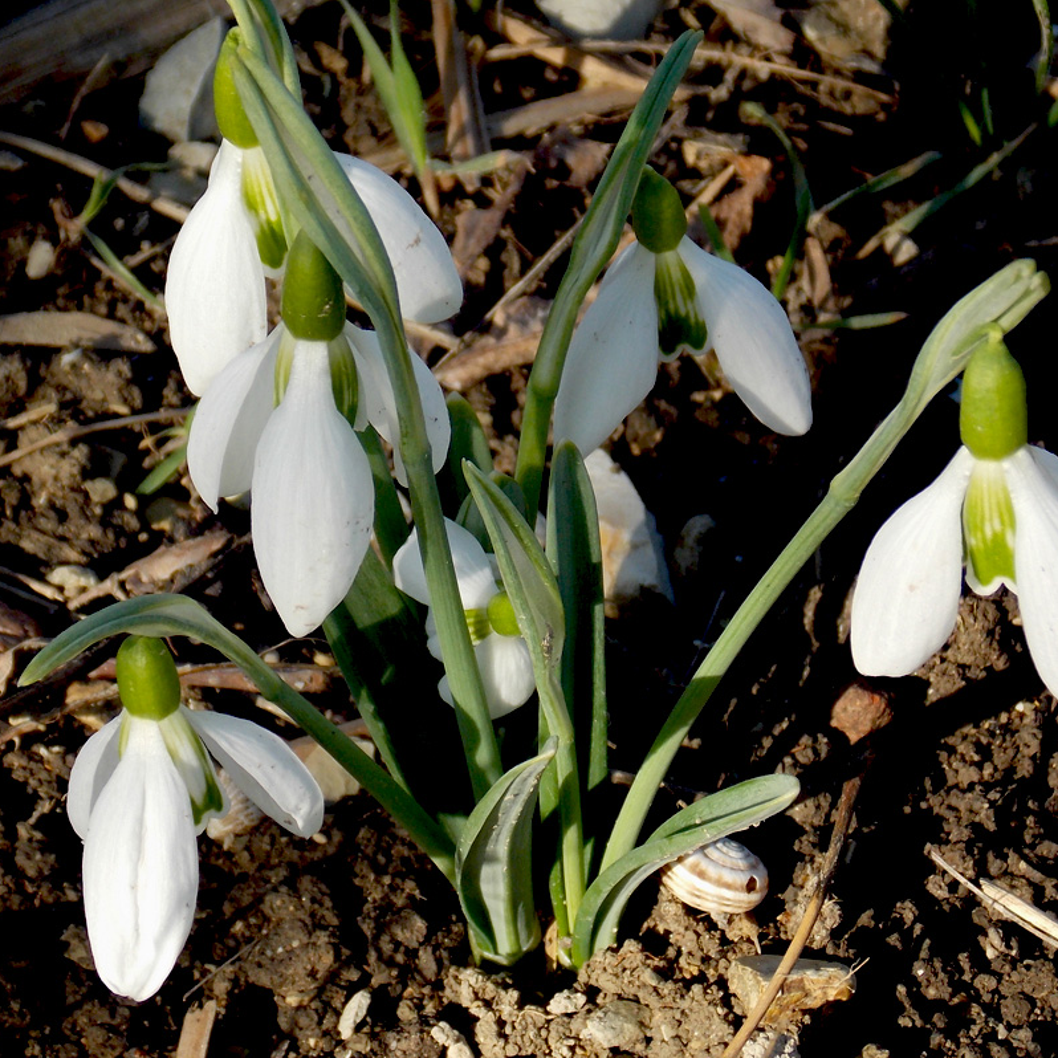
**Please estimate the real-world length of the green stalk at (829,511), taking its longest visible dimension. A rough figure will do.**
8cm

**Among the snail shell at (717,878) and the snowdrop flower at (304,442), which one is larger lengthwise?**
the snowdrop flower

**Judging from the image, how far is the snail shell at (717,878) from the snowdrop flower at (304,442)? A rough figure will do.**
10cm

